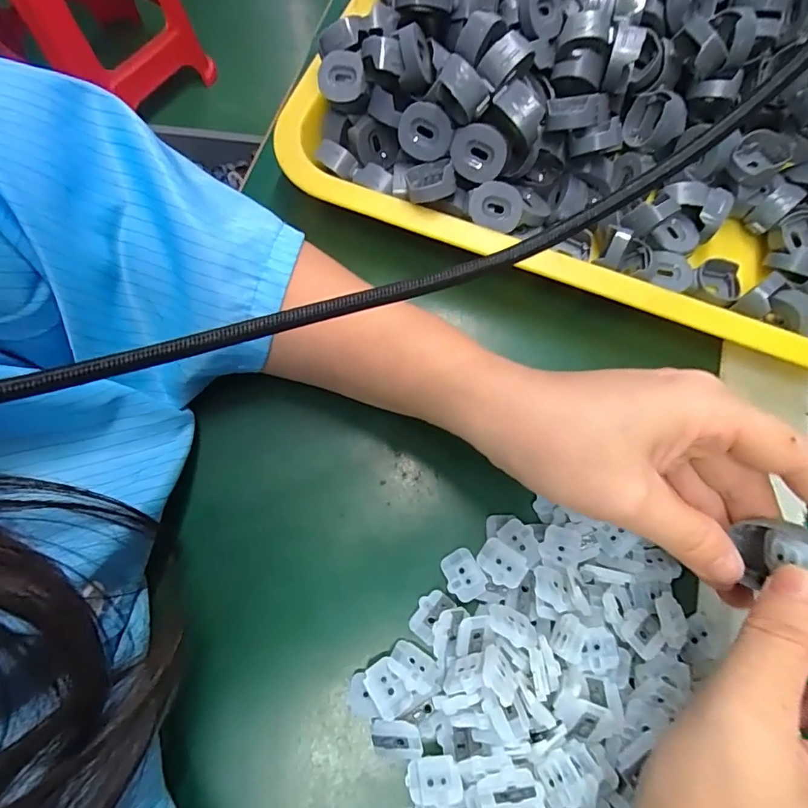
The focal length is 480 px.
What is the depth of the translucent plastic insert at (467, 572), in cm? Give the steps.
Edges: (448, 554), (476, 597)
Actual span: about 2.4 cm
Apparent span = sqrt((476 - 448)^2 + (597 - 554)^2) = 51 px
Distance from the camera = focal length * actual span / apparent span = 480 * 2.4 / 51 = 22.6 cm
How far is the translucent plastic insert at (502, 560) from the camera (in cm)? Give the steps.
Edges: (480, 550), (523, 579)
Actual span: about 2.4 cm
Apparent span = sqrt((523 - 480)^2 + (579 - 550)^2) = 52 px
Distance from the camera = focal length * actual span / apparent span = 480 * 2.4 / 52 = 22.2 cm
